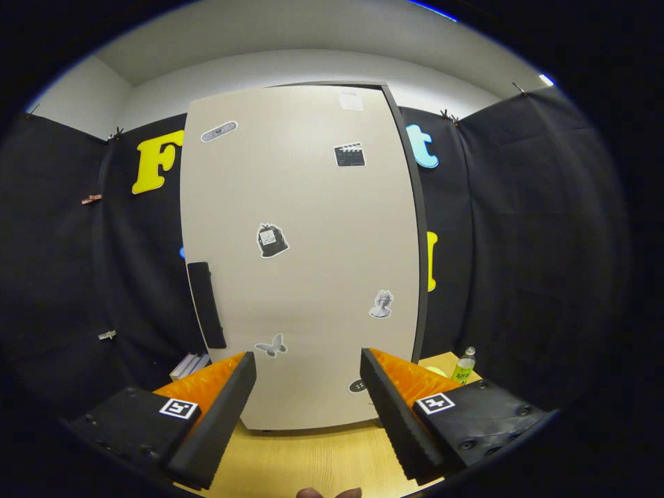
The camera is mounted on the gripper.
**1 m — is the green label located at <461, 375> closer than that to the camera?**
yep

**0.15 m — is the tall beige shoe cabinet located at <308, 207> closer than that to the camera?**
nope

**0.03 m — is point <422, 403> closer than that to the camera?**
nope

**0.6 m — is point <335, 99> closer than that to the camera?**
yep

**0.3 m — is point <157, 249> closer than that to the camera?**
nope

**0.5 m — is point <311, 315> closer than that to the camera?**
yep

